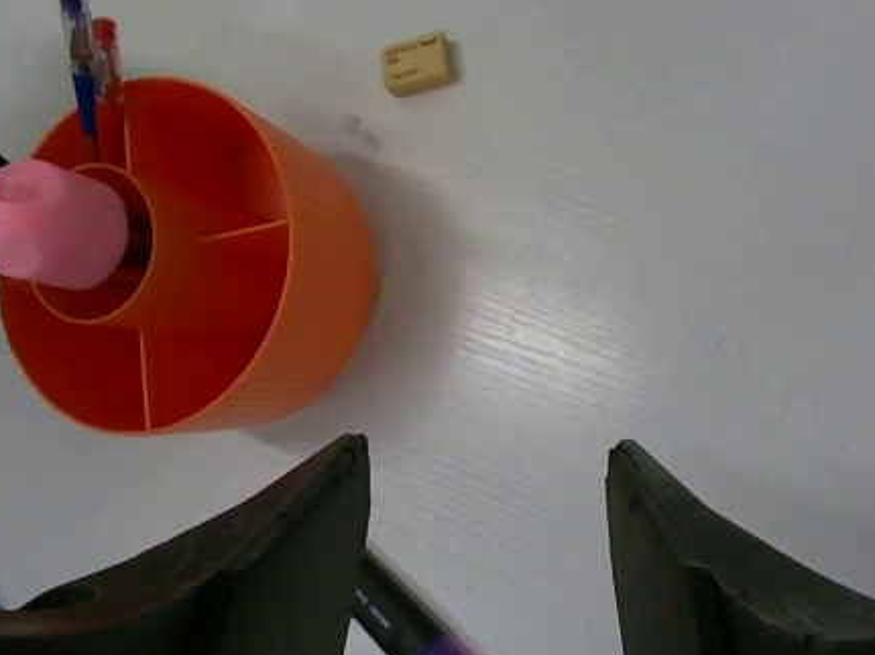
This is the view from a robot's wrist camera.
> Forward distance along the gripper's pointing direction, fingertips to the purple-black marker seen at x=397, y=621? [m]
0.061 m
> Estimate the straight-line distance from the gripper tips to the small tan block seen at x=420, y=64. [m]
0.288 m
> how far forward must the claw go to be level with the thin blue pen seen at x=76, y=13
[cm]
20.8 cm
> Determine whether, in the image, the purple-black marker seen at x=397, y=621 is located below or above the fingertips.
below
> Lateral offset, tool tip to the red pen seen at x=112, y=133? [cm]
16.5 cm left
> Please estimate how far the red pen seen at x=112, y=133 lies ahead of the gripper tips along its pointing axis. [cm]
20.2 cm
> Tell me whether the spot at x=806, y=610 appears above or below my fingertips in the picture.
below
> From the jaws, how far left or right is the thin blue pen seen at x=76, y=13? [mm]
162 mm left
